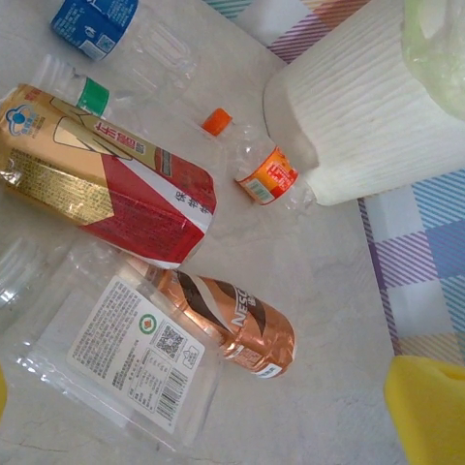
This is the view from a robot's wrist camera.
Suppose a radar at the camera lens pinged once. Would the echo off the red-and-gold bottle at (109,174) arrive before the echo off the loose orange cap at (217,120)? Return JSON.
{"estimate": "yes"}

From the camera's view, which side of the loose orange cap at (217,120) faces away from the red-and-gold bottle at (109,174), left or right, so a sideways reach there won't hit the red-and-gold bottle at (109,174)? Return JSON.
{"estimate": "right"}

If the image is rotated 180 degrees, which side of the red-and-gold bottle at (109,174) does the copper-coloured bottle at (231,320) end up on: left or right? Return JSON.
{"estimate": "left"}

